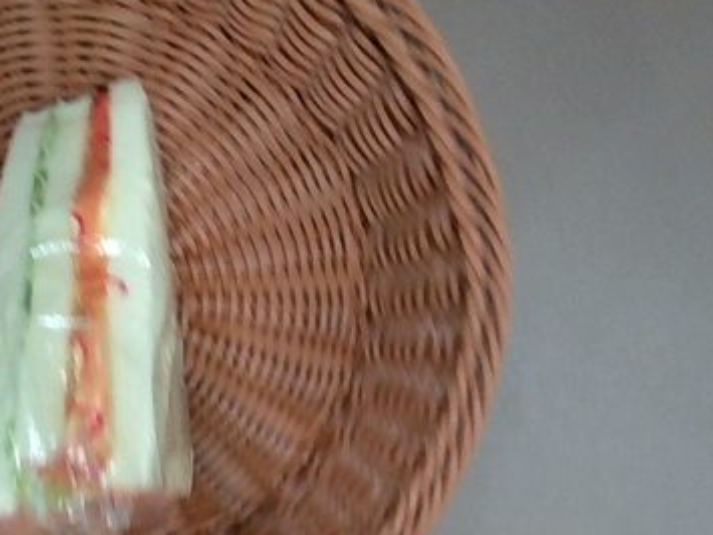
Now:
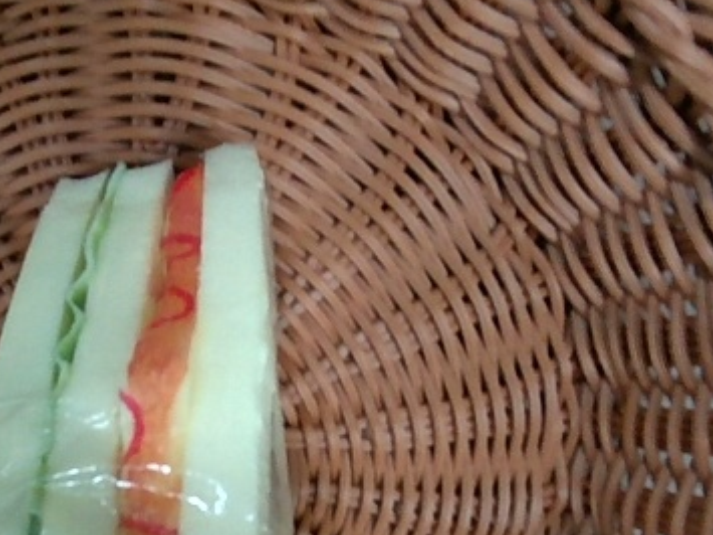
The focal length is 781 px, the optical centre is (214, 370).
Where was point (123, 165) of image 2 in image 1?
[61, 100]
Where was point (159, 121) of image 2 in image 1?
[83, 71]
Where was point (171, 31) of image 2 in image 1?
[87, 15]
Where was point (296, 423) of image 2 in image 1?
[183, 258]
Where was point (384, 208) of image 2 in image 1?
[227, 117]
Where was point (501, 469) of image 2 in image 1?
[319, 285]
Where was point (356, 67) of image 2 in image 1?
[203, 31]
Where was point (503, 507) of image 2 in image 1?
[324, 311]
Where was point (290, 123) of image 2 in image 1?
[164, 68]
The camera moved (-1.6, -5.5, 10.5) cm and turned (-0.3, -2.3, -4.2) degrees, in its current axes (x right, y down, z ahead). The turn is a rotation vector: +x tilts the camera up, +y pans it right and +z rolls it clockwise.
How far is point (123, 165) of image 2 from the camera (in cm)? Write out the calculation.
Match in image 1: (61, 100)
Lens distortion: small
Corrected for the turn = (61, 100) rotated by (0.3, 2.3, 4.2) degrees = (113, 88)
Disparity in y = 88 − 165 = -77 px
Pixels from centre = 88 − 370 = -282 px
Depth = (focal length × move down − pixels from centre × move ahead) ÷ disparity = (781 × (-5.5) − (-282) × 10.5) ÷ (-77) = (-4295.5 − (-2961)) ÷ (-77) = -1334.5 ÷ (-77) = 17.3 cm
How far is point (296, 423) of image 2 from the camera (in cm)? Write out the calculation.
Match in image 1: (183, 258)
Lens distortion: small
Corrected for the turn = (183, 258) rotated by (0.3, 2.3, 4.2) degrees = (223, 253)
Disparity in y = 253 − 423 = -170 px
Pixels from centre = 253 − 370 = -117 px
Depth = (focal length × move down − pixels from centre × move ahead) ÷ disparity = (781 × (-5.5) − (-117) × 10.5) ÷ (-170) = (-4295.5 − (-1228.5)) ÷ (-170) = -3067 ÷ (-170) = 18.0 cm
